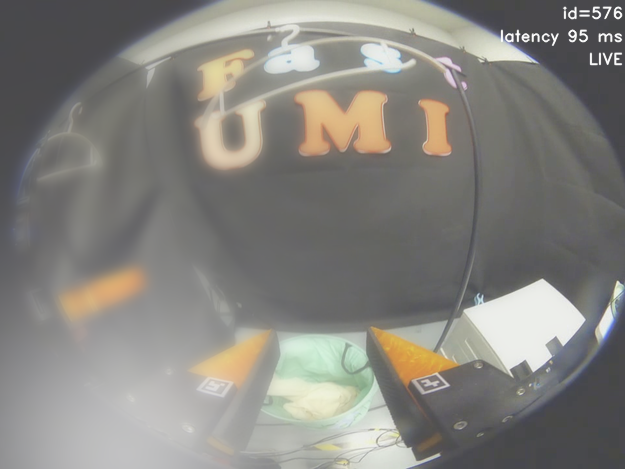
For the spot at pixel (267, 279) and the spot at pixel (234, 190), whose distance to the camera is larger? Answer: The spot at pixel (267, 279)
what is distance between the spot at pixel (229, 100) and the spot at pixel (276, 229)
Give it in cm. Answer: 70.6cm
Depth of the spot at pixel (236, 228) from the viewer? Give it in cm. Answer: 91.4cm
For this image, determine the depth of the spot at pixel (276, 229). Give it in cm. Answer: 92.4cm
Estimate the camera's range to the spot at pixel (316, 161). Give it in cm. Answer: 79.9cm
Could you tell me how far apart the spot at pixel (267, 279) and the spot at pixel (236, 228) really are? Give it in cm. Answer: 34.8cm
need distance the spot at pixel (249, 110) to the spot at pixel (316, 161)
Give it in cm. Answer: 38.4cm
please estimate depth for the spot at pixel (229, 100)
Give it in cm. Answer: 66.7cm
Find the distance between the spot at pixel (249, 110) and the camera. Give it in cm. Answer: 68.2cm
